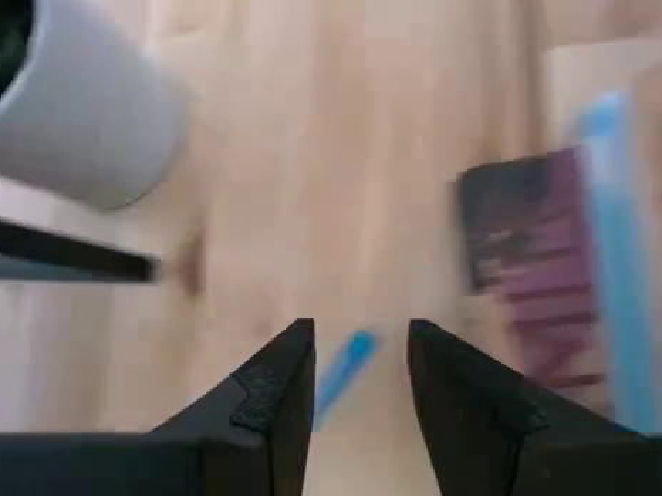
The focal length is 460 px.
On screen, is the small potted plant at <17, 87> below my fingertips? no
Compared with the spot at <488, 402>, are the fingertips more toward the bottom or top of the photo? top
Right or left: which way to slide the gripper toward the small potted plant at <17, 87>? left
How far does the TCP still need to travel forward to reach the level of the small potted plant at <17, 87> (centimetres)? about 4.8 centimetres
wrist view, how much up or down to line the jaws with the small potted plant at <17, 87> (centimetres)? 5.8 centimetres up
